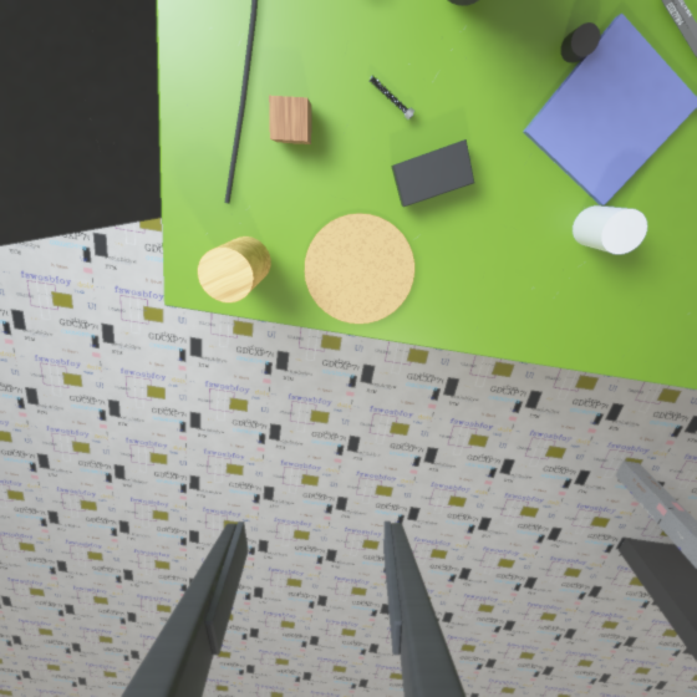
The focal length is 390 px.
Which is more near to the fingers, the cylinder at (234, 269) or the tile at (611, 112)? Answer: The cylinder is the nearer one.
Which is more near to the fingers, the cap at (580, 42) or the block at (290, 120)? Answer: The block is the nearer one.
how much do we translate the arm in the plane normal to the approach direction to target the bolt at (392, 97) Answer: Needs 4.1 centimetres to the right and 14.7 centimetres up to point at the bolt at (392, 97).
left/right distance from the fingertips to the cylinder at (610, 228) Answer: Just about 21.0 centimetres to the right.
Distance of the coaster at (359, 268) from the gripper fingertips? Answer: Distance is 28.9 centimetres.
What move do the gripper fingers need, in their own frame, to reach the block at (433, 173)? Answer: Looks like 7.5 centimetres to the right, 9.2 centimetres up and 26.9 centimetres forward.
